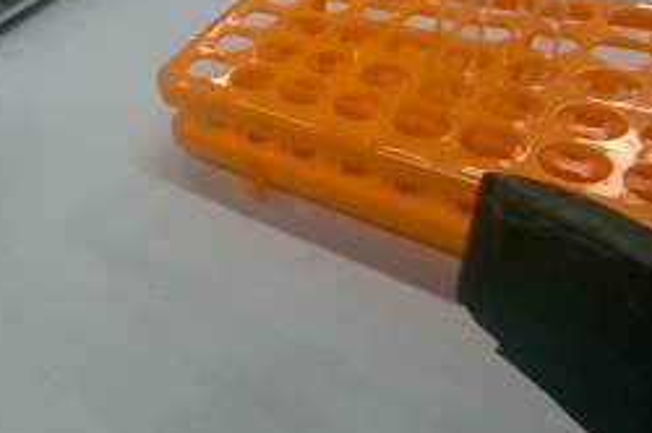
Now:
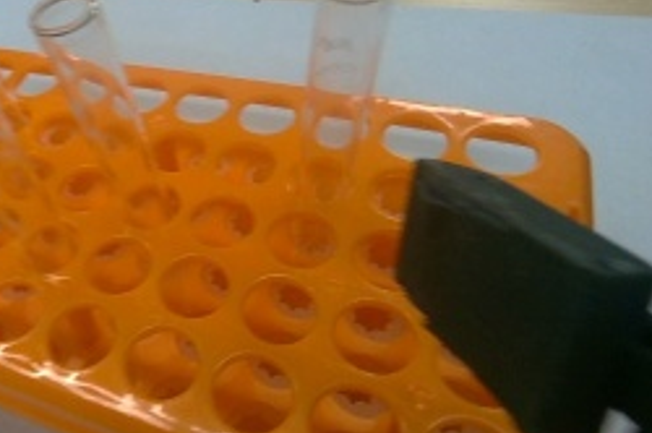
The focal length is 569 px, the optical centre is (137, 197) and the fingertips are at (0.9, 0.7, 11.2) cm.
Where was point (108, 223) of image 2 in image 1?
[494, 79]
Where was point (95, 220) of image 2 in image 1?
[481, 78]
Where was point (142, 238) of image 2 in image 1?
[528, 90]
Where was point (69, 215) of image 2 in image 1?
[455, 73]
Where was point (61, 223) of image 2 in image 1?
[451, 77]
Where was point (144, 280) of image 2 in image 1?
[539, 113]
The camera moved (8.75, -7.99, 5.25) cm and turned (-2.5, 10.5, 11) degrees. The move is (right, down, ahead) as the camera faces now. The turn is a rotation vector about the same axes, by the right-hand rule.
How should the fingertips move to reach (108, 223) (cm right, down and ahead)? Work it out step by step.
In image 1: (494, 79)
Lens distortion: small
Corrected for the turn = (494, 79) rotated by (2.5, -10.5, -11) degrees = (338, 12)
Disparity in x = 338 - 108 = 230 px
Pixels from centre = 338 - 137 = 201 px
Depth = (focal length * move right - pixels from centre * move ahead) / disparity = (569 * 8.75 - 201 * 5.25) / 230 = (4978.75 - 1055.25) / 230 = 3923.5 / 230 = 17.1 cm
Right of the camera = (x - centre x) * depth / focal length = (108 - 137) * 17.1 / 569 = -0.9 cm
Down from the camera = (y - centre y) * depth / focal length = (223 - 197) * 17.1 / 569 = 0.8 cm
Offset = (right, down, depth) - fingertips = (-0.9, 0.8, 17.1) - (0.9, 0.7, 11.2) = (-1.8, 0.1, 5.9) cm
Is that point where the fingertips would close? no
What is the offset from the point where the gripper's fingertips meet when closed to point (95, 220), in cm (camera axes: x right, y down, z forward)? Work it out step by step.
In image 1: (481, 78)
Lens distortion: small
Corrected for the turn = (481, 78) rotated by (2.5, -10.5, -11) degrees = (327, 13)
Disparity in x = 327 - 95 = 232 px
Pixels from centre = 327 - 137 = 190 px
Depth = (focal length * move right - pixels from centre * move ahead) / disparity = (569 * 8.75 - 190 * 5.25) / 232 = (4978.75 - 997.5) / 232 = 3981.25 / 232 = 17.2 cm
Right of the camera = (x - centre x) * depth / focal length = (95 - 137) * 17.2 / 569 = -1.3 cm
Down from the camera = (y - centre y) * depth / focal length = (220 - 197) * 17.2 / 569 = 0.7 cm
Offset = (right, down, depth) - fingertips = (-1.3, 0.7, 17.2) - (0.9, 0.7, 11.2) = (-2.2, 0.0, 6.0) cm
Is that point where the fingertips would close? no
